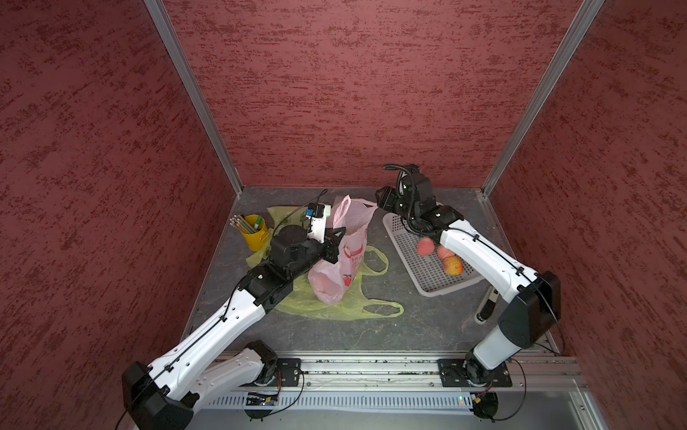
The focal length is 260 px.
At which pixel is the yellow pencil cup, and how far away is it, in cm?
(257, 240), 95.5 cm
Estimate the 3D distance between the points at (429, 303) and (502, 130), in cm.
73.4
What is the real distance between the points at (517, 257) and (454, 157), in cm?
48.7
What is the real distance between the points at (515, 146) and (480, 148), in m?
0.128
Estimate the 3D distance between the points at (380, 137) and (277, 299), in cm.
76.2
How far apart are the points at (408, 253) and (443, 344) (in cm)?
32.9
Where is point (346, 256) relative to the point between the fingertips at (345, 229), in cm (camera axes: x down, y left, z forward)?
7.6, -0.2, 3.0
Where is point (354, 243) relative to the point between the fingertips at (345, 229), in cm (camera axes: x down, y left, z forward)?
4.6, -2.7, 7.0
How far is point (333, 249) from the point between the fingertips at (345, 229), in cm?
10.8
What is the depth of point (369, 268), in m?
0.950
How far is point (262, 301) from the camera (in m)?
0.483
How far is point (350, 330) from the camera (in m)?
0.835
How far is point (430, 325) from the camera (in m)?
0.850
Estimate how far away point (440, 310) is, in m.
0.881
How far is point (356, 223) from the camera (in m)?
0.920
